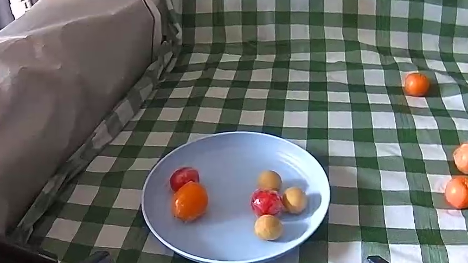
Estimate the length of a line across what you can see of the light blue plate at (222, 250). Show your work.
Actual size: about 19.6 cm
Edge pixels: (141, 199), (329, 199)
Size in the image = 329 - 141 = 188 px
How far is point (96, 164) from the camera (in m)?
0.508
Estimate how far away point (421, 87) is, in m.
0.564
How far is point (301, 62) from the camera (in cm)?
66.9
